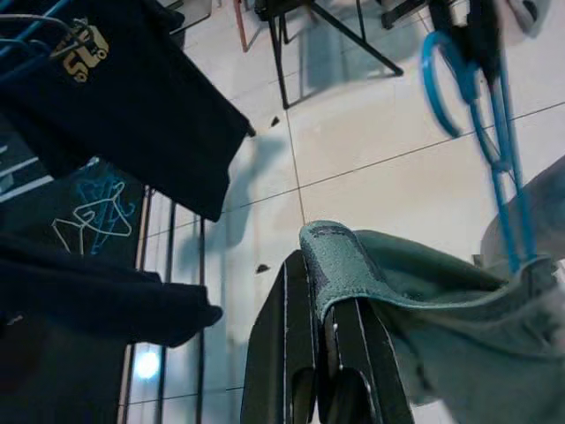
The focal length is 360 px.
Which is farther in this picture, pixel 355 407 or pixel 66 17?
pixel 66 17

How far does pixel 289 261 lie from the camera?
9.2 centimetres

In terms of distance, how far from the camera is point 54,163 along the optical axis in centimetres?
73.1

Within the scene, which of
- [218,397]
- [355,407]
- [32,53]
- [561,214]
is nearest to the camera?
[355,407]

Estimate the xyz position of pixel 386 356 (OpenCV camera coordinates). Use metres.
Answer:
(0.019, 0.028, 0.067)

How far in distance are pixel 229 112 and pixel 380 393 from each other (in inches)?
40.96

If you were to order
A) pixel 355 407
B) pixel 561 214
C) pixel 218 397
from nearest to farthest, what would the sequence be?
pixel 355 407, pixel 561 214, pixel 218 397

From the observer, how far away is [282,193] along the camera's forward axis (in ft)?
3.961

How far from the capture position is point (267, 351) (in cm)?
6.7

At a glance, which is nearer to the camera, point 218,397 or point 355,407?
point 355,407

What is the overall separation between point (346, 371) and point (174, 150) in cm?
90.4

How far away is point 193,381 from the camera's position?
1.004 metres

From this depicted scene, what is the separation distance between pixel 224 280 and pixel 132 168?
1.559ft

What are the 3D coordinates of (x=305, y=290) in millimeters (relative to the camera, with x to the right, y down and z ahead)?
(4, 18, 79)

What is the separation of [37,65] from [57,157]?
0.591ft

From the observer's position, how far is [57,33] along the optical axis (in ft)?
2.106

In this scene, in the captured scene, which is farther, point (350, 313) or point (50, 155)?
point (50, 155)

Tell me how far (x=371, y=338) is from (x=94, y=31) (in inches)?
32.98

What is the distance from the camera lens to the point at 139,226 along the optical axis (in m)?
1.332

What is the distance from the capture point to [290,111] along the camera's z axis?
139.8 centimetres

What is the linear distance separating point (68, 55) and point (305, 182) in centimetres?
73.5

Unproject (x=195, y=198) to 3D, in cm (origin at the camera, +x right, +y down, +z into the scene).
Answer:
(-24.4, -3.2, 97.0)

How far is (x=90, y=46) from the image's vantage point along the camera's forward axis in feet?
2.306
